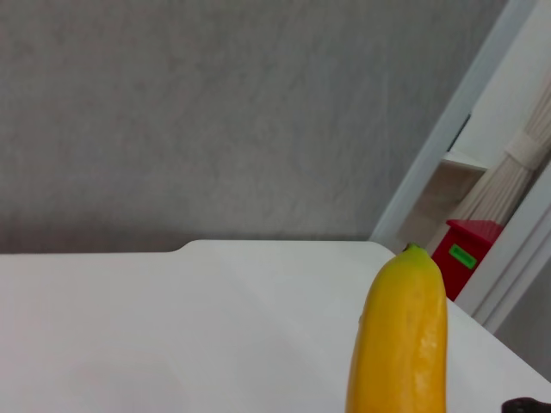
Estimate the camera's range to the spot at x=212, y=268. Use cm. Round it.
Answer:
55 centimetres, roughly.
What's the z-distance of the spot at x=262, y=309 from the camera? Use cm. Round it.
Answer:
52 centimetres.
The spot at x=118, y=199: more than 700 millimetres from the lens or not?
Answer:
no
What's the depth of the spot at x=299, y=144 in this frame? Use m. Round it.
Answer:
That's 0.61 metres.
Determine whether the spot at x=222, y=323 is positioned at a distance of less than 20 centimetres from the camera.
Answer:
no
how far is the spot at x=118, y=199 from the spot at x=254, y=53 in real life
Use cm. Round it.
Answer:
That's roughly 20 centimetres.
